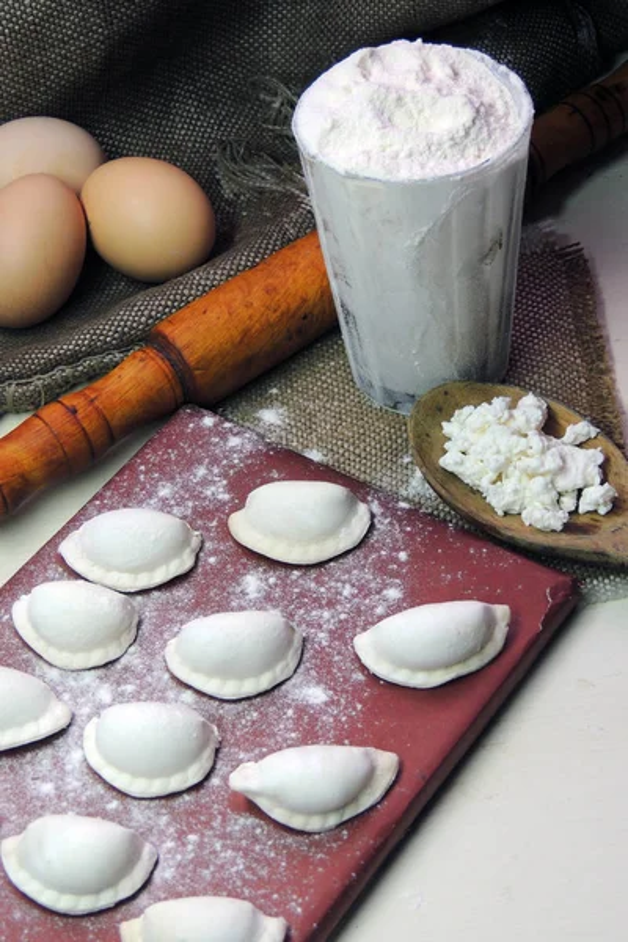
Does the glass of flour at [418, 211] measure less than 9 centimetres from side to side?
Yes
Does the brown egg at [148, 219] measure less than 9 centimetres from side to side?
Yes
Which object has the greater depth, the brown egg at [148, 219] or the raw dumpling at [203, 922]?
The brown egg
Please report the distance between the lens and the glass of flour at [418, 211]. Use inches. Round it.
23 inches
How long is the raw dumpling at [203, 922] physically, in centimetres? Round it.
5 centimetres
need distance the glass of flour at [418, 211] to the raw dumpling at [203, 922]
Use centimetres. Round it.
24 centimetres
